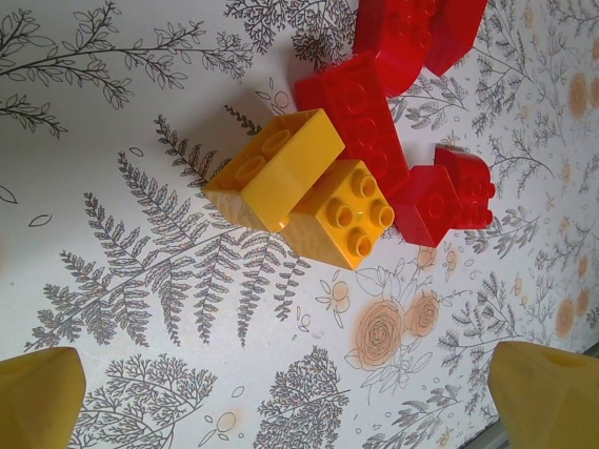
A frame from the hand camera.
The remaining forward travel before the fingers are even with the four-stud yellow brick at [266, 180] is 6.4 centimetres.
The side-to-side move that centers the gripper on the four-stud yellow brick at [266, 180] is 0.6 centimetres left.
